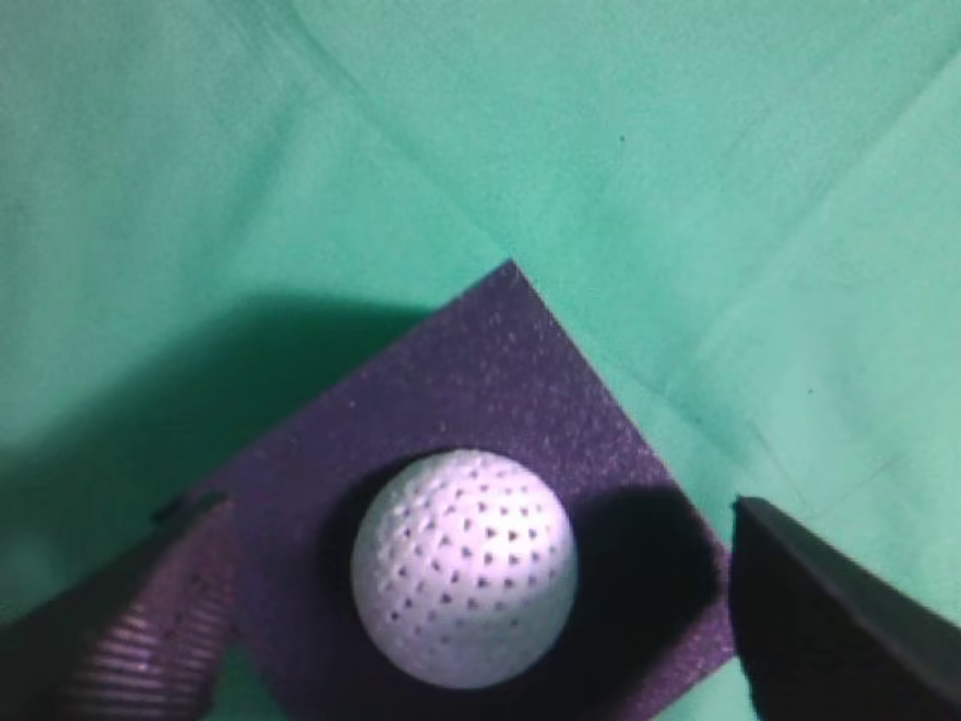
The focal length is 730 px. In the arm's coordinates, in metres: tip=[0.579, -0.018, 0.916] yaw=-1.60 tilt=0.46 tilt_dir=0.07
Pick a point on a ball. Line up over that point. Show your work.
Ball: pixel (466, 568)
Where the gripper would land: (477, 483)
Offset right in the picture ≈ -0.003 m
Offset up in the picture ≈ -0.013 m
Picture right, in the arm's axes = (cos(yaw), sin(yaw)) = (cos(-1.60), sin(-1.60)) = (-0.029, -1.000)
Picture up, in the arm's axes = (-sin(yaw), cos(yaw)) = (1.000, -0.029)
Move = offset right * picture right + offset up * picture up = -0.003 * (-0.029, -1.000) + (-0.013) * (1.000, -0.029) = (-0.013, 0.003) m
New position = tip + move = (0.579, -0.018) + (-0.013, 0.003) = (0.566, -0.015) m
Length of the move = sqrt((-0.013)^2 + 0.003^2) = 0.013 m
Lined up before moving (within 0.02 m)? 0.013 < 0.02, so yes
